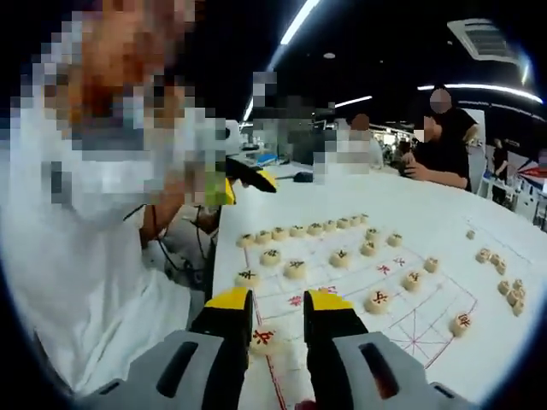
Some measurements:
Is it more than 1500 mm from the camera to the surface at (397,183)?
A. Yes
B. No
B
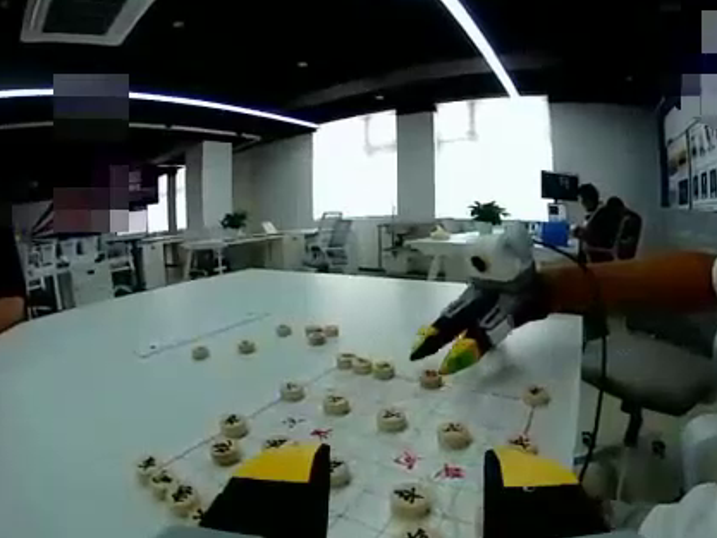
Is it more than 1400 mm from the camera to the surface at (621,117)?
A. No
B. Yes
B
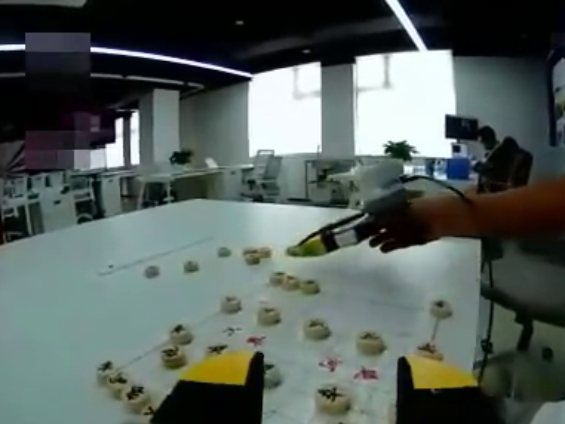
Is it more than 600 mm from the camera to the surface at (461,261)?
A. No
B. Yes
A
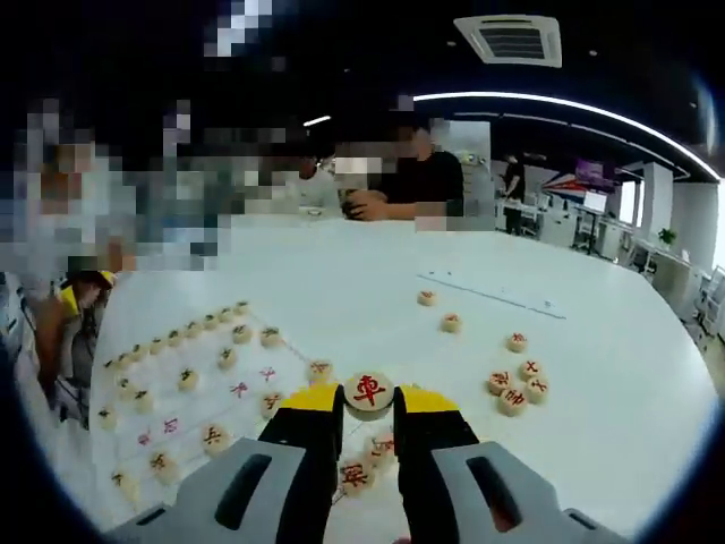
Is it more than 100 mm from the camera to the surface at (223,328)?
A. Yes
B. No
A
